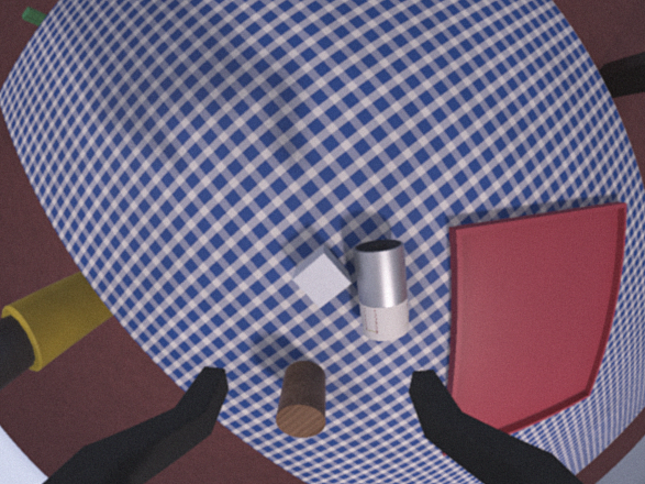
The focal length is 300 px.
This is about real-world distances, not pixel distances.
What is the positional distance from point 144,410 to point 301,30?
5.630ft

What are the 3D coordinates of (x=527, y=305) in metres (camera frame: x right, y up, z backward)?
(0.178, -0.054, -0.211)

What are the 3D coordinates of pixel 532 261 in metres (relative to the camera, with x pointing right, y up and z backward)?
(0.174, -0.016, -0.203)

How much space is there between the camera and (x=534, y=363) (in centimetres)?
22.4

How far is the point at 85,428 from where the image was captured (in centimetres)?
126.8

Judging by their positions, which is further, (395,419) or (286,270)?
(395,419)

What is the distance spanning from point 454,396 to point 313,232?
0.613 feet

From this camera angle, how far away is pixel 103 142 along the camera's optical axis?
0.19 meters

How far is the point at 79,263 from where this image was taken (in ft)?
0.69

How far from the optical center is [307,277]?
0.18 metres

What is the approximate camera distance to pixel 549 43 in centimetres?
16.6

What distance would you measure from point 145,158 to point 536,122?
30.9 centimetres

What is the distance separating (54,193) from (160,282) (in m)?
0.15

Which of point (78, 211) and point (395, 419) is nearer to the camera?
point (78, 211)

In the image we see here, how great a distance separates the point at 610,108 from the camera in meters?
0.17

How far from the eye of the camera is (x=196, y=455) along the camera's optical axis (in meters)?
1.25
